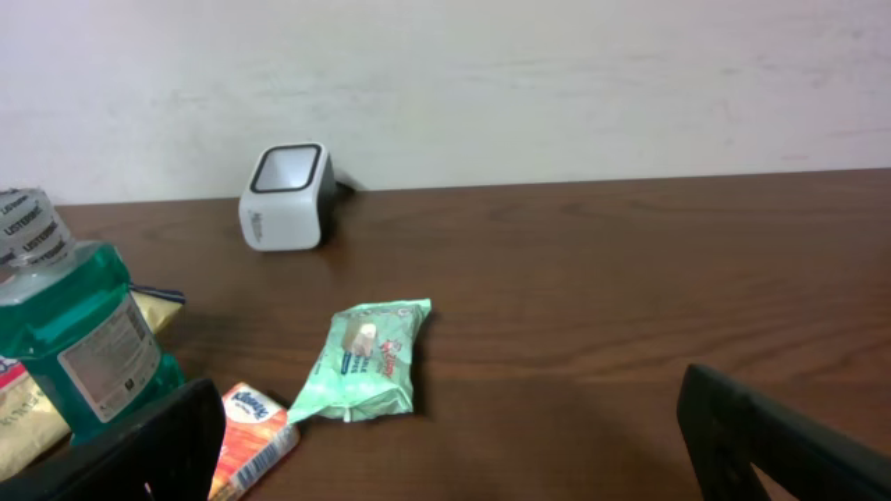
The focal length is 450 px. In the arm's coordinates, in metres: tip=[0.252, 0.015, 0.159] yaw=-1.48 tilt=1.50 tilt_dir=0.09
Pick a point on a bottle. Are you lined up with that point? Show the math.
Bottle: at (75, 333)
Spot straight below the gripper: below the image
Gap right in the image ≈ -0.206 m
Gap up in the image ≈ 0.125 m
Image right, in the arm's axes = (cos(yaw), sin(yaw)) = (cos(-1.48), sin(-1.48)) = (0.091, -0.996)
Image up, in the arm's axes = (-sin(yaw), cos(yaw)) = (0.996, 0.091)
Move = gap right × image right + gap up × image up = -0.206 × (0.091, -0.996) + 0.125 × (0.996, 0.091) = (0.106, 0.217) m
Goal = tip + move = (0.252, 0.015) + (0.106, 0.217) = (0.358, 0.232) m
Distance to move = √(0.106² + 0.217²) = 0.242 m
Lined up (within 0.02 m)? 0.242 ≥ 0.02, so no
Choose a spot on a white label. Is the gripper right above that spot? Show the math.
White label: at (109, 362)
Spot straight below the gripper: below the image
Gap right in the image ≈ -0.205 m
Gap up in the image ≈ 0.132 m
Image right, in the arm's axes = (cos(yaw), sin(yaw)) = (cos(-1.48), sin(-1.48)) = (0.091, -0.996)
Image up, in the arm's axes = (-sin(yaw), cos(yaw)) = (0.996, 0.091)
Move = gap right × image right + gap up × image up = -0.205 × (0.091, -0.996) + 0.132 × (0.996, 0.091) = (0.113, 0.216) m
Goal = tip + move = (0.252, 0.015) + (0.113, 0.216) = (0.365, 0.231) m
Distance to move = √(0.113² + 0.216²) = 0.244 m
Lined up (within 0.02 m)? 0.244 ≥ 0.02, so no
